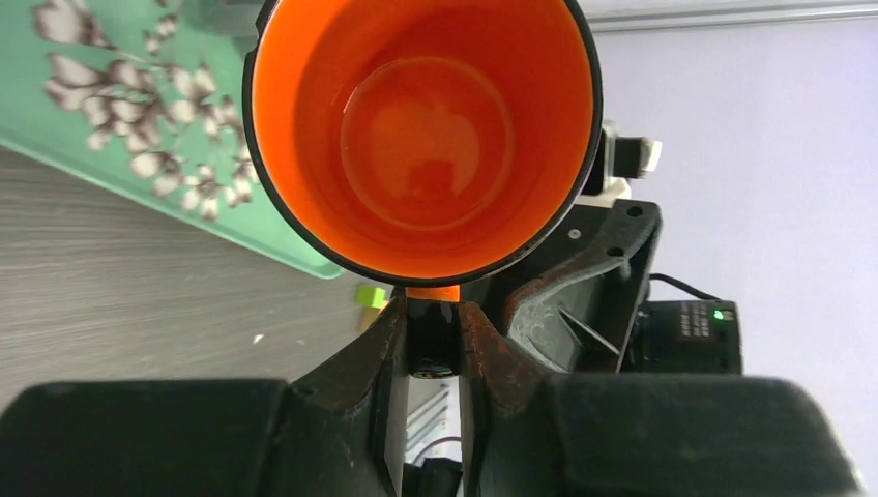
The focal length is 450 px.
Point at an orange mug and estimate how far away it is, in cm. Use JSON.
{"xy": [421, 100], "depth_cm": 16.0}
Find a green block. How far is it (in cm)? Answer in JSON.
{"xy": [370, 294], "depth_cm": 55.5}
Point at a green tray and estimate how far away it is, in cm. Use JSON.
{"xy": [120, 80], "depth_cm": 26.8}
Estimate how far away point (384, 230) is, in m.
0.159
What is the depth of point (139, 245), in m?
0.295
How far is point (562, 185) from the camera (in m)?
0.127
